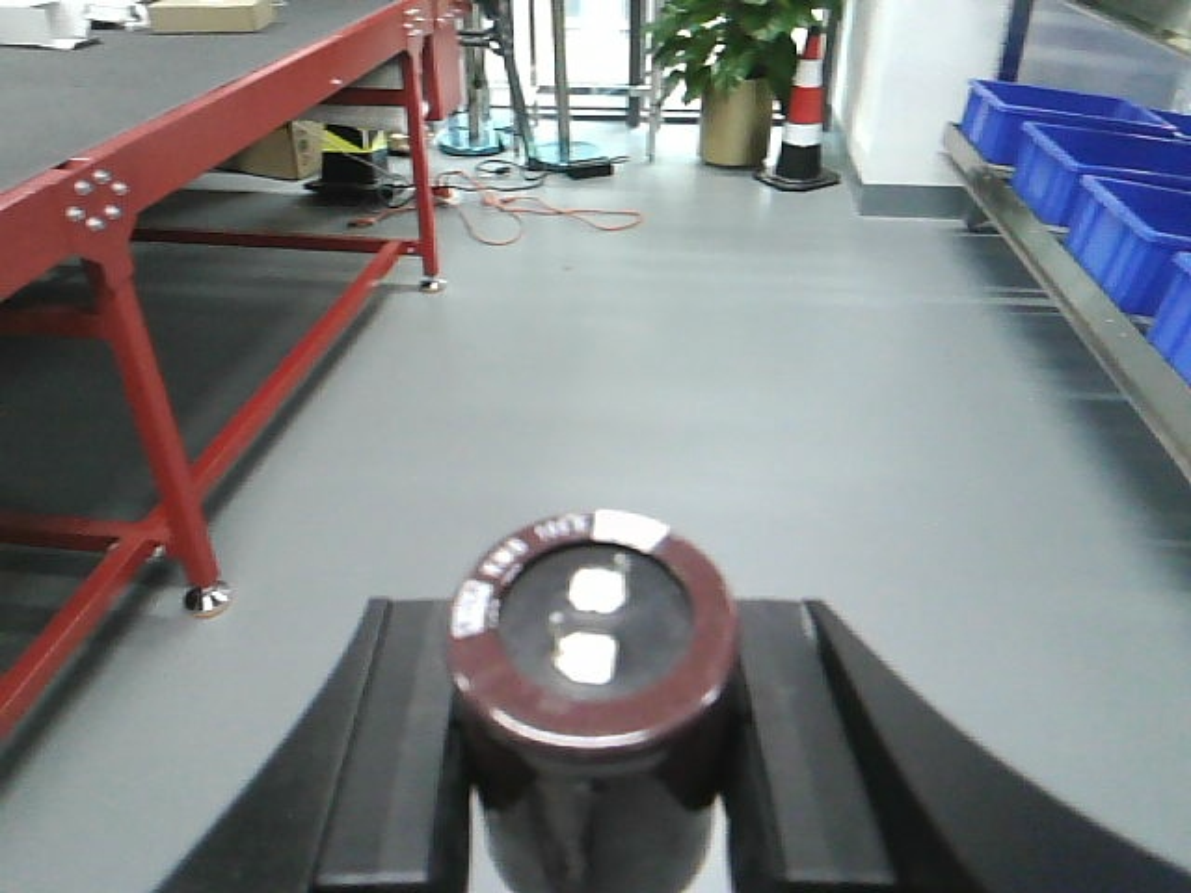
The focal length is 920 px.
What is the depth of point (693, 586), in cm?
10.2
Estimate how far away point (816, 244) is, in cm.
293.8
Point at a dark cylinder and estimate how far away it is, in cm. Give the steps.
Location: (592, 642)
Opposite edges: (458, 701), (724, 701)
Apparent size = 724 − 458 = 266 px
True size ≈ 2.7 cm
Distance = focal length × true size / apparent size = 920 × 2.7 / 266 = 9.3 cm
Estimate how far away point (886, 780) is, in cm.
8.4
